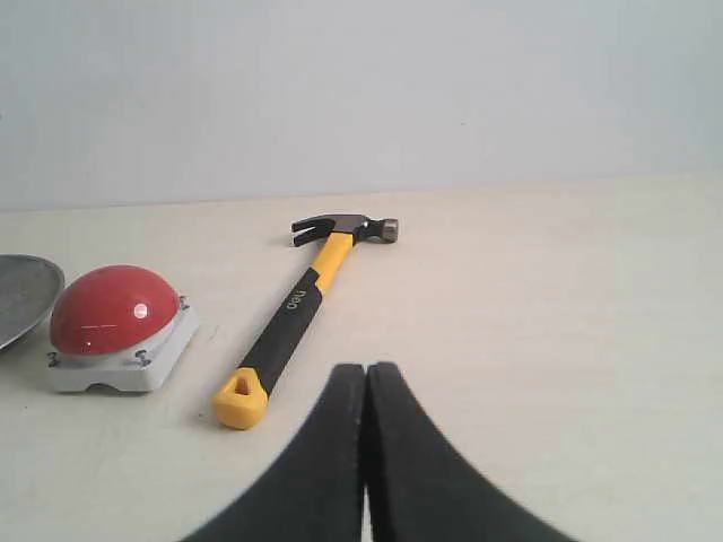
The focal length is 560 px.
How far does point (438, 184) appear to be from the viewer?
699 millimetres

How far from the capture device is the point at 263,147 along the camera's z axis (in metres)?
0.676

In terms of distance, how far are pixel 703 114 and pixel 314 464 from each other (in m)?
0.725

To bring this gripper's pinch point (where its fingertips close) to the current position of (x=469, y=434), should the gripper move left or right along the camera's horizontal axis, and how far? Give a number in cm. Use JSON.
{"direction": "right", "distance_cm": 6.8}

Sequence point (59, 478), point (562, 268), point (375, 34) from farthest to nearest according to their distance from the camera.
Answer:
point (375, 34)
point (562, 268)
point (59, 478)

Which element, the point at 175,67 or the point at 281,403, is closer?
the point at 281,403

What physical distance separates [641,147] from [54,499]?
2.214 feet

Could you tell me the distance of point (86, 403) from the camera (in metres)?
0.406

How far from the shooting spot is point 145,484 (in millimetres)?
340

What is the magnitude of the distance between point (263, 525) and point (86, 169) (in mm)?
722

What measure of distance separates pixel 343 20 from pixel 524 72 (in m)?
0.209

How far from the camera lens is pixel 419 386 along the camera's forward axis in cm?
39.4

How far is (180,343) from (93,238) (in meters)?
0.274

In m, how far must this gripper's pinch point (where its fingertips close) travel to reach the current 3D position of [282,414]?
0.277

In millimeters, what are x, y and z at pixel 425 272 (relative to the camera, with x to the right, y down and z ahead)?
(62, 23, 526)

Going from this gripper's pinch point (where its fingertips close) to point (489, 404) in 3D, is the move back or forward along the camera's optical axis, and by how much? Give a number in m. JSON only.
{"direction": "forward", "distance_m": 0.255}

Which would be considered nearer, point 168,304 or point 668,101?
point 168,304

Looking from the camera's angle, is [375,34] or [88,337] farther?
[375,34]

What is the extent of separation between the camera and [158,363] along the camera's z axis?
0.403 metres

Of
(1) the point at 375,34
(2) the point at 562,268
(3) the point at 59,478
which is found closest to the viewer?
(3) the point at 59,478

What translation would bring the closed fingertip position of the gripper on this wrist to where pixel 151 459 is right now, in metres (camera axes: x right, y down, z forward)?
(-0.133, 0.100, 0.236)

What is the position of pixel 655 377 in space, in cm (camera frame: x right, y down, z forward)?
(20.5, 8.9, 38.9)

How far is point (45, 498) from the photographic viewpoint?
1.101 feet

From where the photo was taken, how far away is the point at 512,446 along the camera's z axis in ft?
1.132

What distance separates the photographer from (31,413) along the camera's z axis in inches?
15.81

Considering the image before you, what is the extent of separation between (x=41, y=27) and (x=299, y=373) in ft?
1.601

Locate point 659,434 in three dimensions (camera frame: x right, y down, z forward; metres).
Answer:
(0.184, 0.114, 0.347)
